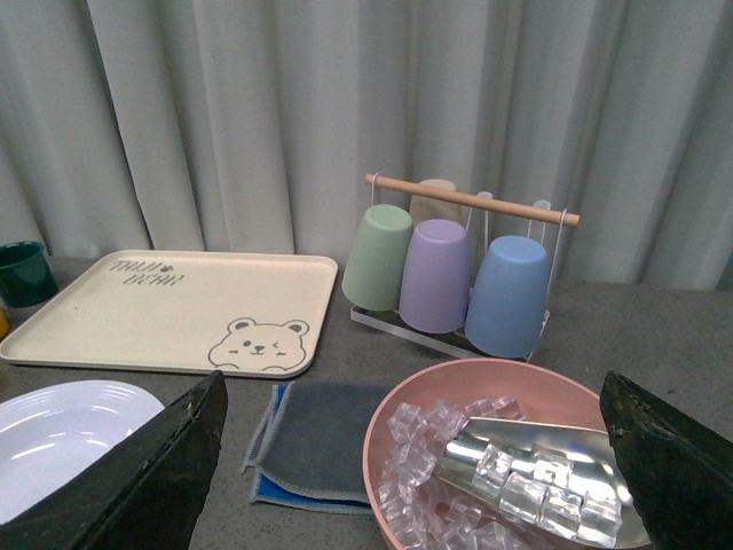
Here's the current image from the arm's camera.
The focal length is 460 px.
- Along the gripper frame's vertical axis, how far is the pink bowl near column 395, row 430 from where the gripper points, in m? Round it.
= down: 0.21
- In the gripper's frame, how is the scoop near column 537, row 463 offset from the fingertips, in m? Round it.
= right: 0.11, then down: 0.19, then forward: 0.13
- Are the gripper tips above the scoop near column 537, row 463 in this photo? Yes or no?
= yes
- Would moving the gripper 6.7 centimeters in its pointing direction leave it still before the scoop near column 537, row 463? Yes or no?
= yes
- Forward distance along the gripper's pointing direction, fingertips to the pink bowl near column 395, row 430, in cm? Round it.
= 17
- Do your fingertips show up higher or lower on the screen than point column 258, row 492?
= higher
